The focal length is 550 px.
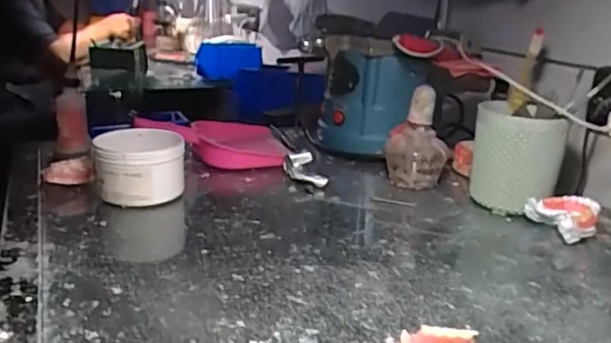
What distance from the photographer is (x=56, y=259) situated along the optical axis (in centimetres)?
45.5

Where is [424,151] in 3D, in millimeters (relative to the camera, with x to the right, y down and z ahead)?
(135, -22, 623)

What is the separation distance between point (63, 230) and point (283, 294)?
227 mm

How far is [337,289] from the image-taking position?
0.432 metres

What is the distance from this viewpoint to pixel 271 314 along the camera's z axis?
0.394 meters

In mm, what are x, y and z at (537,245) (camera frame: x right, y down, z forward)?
(227, 73, 536)

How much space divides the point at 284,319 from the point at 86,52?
1.268 meters

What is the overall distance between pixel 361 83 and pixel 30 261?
446mm

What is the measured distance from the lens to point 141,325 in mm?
375

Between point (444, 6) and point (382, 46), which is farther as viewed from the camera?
point (444, 6)

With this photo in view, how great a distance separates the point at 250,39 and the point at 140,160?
106.7 cm

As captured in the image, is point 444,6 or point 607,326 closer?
point 607,326

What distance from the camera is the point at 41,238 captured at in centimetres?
49.5

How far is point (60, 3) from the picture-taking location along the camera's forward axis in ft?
6.360

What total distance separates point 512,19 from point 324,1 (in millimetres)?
451

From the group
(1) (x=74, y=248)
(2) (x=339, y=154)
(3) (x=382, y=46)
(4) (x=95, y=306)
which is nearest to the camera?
(4) (x=95, y=306)

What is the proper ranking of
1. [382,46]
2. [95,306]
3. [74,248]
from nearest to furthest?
[95,306]
[74,248]
[382,46]

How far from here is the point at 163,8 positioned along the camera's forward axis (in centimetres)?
218.6

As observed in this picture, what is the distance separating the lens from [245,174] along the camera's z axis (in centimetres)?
68.3

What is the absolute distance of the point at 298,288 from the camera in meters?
0.429

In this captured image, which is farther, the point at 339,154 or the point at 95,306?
the point at 339,154

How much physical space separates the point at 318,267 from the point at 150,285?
0.453 ft

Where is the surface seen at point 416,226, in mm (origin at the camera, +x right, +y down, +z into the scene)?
(114, 57, 559)
